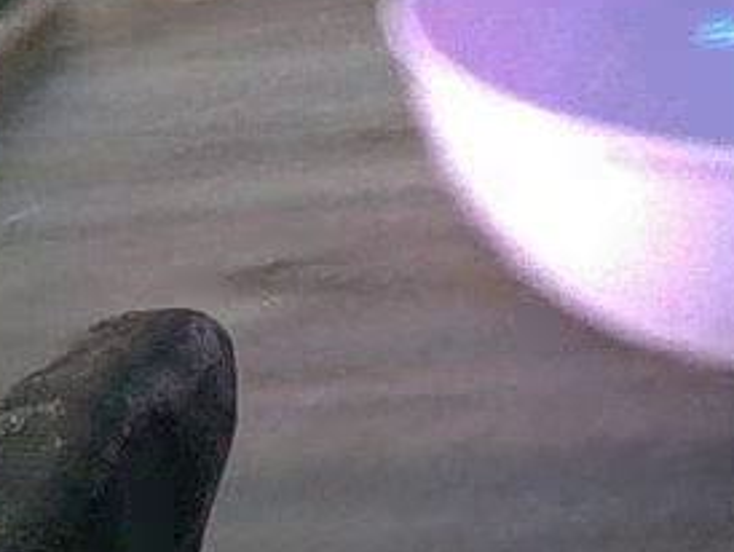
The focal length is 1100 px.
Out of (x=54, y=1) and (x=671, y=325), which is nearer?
(x=671, y=325)

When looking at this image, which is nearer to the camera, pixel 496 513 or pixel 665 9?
pixel 496 513

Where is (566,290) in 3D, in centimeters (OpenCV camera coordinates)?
(3.2, 0.2, 17.4)

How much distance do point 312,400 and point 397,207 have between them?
68mm

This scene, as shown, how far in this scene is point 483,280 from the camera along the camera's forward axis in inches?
8.91

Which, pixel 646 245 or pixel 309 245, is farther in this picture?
pixel 309 245

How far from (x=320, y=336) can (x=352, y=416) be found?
2.6cm

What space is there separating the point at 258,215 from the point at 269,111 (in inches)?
2.24

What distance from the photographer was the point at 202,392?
0.303 feet

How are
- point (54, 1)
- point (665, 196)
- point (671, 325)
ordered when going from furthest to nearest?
point (54, 1)
point (671, 325)
point (665, 196)

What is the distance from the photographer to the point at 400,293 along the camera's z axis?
0.227 meters

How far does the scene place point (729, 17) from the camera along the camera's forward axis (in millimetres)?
233

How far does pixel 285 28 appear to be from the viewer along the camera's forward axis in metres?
0.363

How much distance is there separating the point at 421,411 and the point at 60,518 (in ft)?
0.435

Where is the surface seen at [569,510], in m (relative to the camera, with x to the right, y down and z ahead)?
(0.032, 0.037, 0.170)

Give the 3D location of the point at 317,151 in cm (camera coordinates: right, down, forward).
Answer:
(-1.3, -3.2, 28.6)

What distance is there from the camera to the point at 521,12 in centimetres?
21.8

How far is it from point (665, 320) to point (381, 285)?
3.17 inches

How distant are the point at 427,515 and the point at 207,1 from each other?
266mm

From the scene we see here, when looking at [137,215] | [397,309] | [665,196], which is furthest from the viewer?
[137,215]

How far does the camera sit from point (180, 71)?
34.2cm

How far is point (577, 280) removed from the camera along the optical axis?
0.167 meters

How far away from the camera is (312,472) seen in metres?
0.186
